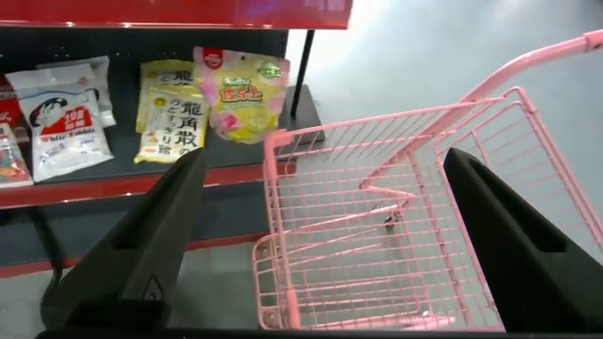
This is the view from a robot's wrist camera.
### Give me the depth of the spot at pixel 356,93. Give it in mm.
Its depth is about 1549 mm.

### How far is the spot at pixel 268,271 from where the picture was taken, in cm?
97.4 cm.

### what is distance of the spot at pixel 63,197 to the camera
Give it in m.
I'd say 0.604 m.

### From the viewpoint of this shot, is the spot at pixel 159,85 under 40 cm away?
No

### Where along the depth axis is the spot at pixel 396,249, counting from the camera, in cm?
About 111.9 cm from the camera.

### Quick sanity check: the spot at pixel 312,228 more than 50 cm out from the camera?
Yes

